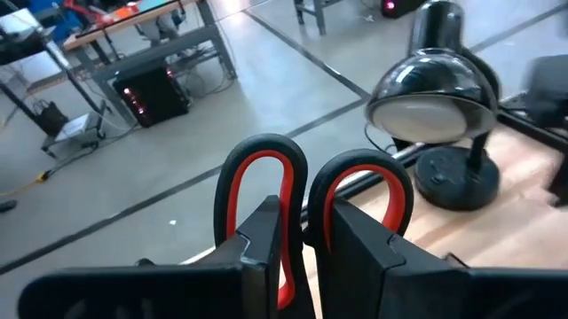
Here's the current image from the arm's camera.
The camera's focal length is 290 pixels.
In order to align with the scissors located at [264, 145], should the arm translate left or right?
Left!
